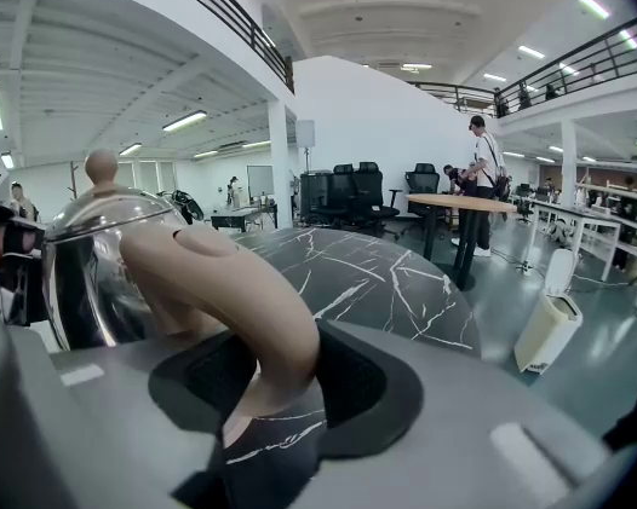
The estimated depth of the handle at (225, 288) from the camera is 0.3 feet.
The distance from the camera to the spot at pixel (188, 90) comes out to 5.7 feet.
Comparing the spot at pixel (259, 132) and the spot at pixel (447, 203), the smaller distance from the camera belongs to the spot at pixel (447, 203).
